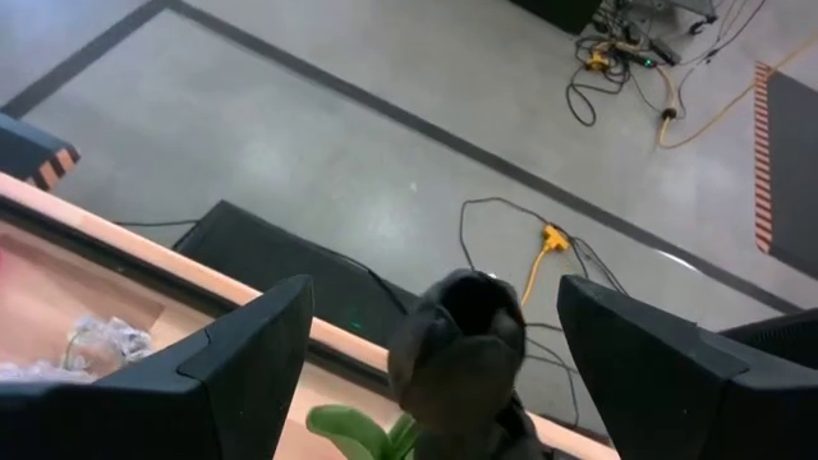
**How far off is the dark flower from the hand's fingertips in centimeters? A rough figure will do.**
2 cm

